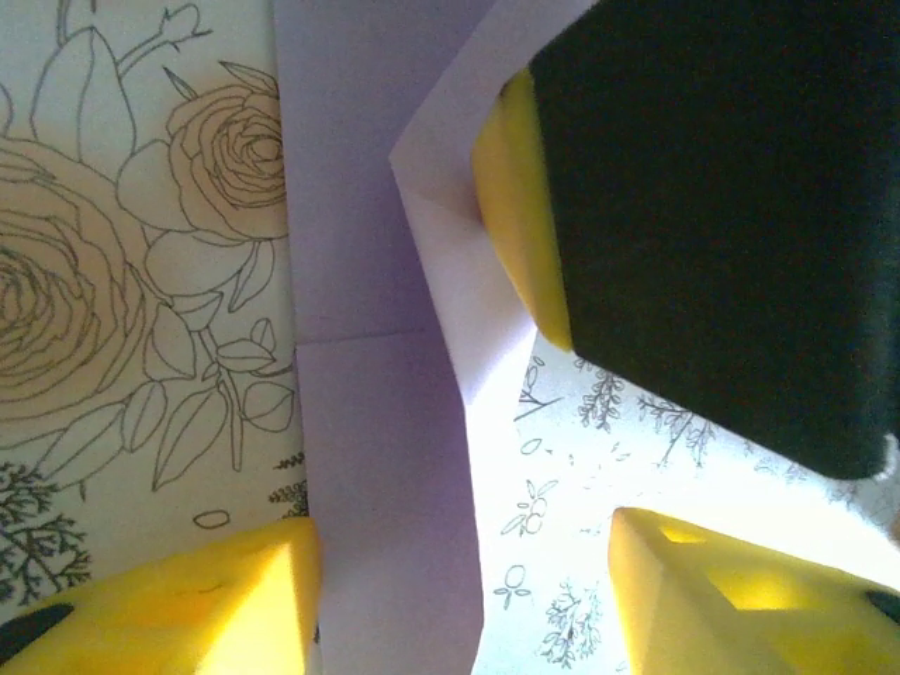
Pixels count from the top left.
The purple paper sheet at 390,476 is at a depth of 110 mm.
